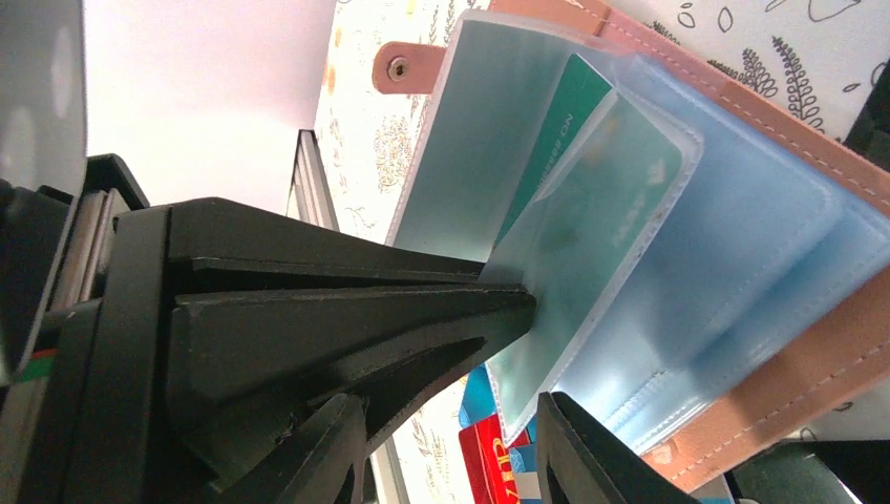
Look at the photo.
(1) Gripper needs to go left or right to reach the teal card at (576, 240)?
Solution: Looks like right.
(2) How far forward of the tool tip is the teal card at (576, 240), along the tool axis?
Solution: Roughly 0.8 in ahead of the tips.
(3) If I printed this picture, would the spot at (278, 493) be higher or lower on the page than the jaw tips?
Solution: In the picture, the spot at (278, 493) appears lower than the jaw tips.
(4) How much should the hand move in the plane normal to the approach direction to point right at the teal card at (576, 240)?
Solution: The gripper should go 1.0 in to the right and 1.3 in up.
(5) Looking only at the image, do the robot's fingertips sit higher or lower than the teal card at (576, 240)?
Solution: The robot's fingertips are lower in the image.
